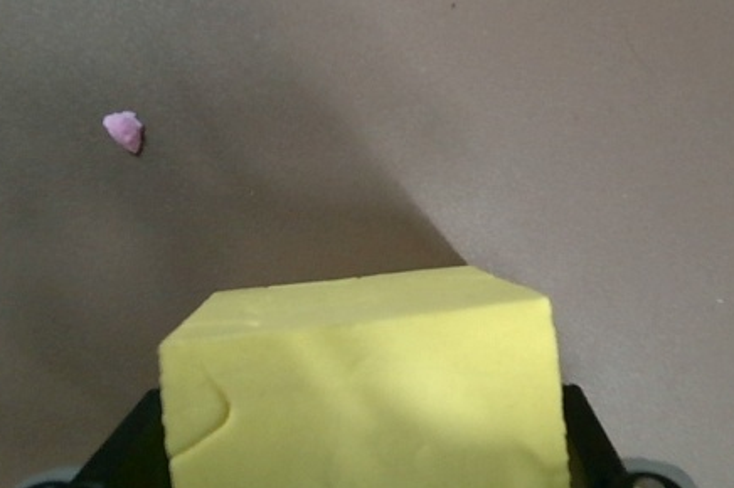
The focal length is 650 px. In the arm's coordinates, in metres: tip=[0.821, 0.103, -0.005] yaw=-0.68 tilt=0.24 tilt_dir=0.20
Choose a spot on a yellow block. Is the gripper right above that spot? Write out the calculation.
Yellow block: at (356, 419)
Spot straight below the gripper: (366, 397)
Offset right in the image ≈ -0.008 m
Offset up in the image ≈ 0.016 m (as if seen from straight overhead; perspective puts the point's pixel below the landing spot)
Image right, in the arm's axes = (cos(yaw), sin(yaw)) = (cos(-0.68), sin(-0.68)) = (0.778, -0.629)
Image up, in the arm's axes = (-sin(yaw), cos(yaw)) = (0.629, 0.778)
Move = offset right × image right + offset up × image up = -0.008 × (0.778, -0.629) + 0.016 × (0.629, 0.778) = (0.004, 0.017) m
Goal = tip + move = (0.821, 0.103) + (0.004, 0.017) = (0.825, 0.120) m
Distance to move = √(0.004² + 0.017²) = 0.017 m
Lined up (within 0.02 m)? 0.017 < 0.02, so yes
